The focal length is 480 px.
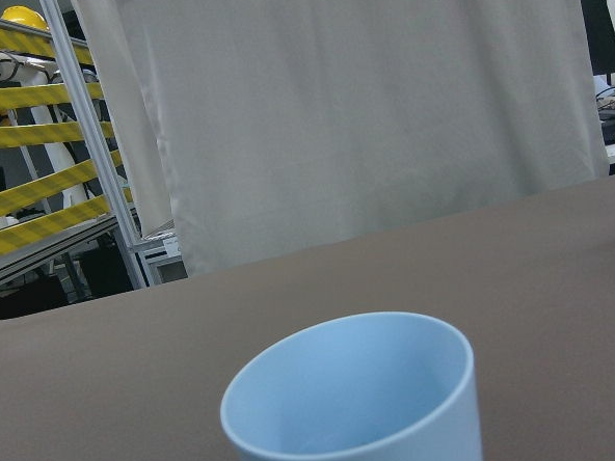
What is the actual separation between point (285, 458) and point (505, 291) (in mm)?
260

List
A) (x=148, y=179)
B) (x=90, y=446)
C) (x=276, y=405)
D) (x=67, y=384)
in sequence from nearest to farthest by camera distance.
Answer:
1. (x=276, y=405)
2. (x=90, y=446)
3. (x=67, y=384)
4. (x=148, y=179)

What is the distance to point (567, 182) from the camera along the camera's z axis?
1.11 metres

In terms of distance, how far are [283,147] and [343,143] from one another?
14.6cm

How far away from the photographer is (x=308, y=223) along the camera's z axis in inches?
47.42

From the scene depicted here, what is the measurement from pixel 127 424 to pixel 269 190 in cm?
90.9

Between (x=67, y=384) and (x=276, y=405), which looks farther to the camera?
(x=67, y=384)

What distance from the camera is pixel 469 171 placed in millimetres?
1150

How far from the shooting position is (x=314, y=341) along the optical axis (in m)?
0.22

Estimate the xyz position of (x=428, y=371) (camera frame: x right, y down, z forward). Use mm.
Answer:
(51, 60, 205)

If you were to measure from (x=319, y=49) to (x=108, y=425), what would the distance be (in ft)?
3.27

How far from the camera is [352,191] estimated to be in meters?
1.19

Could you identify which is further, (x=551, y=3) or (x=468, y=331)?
(x=551, y=3)

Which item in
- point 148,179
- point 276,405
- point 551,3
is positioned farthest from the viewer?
point 148,179

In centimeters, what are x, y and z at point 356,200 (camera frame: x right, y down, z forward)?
(12.1, -7.3, 118.8)

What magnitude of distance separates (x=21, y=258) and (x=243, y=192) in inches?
42.04

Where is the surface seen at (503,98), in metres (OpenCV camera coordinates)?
(0.443, -0.300, 1.104)

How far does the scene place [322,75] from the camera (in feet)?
3.76

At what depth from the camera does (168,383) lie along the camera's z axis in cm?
36.2

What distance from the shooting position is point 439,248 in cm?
49.8

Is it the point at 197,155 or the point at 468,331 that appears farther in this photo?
the point at 197,155

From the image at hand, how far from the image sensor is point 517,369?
0.871 feet

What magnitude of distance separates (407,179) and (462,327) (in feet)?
2.87
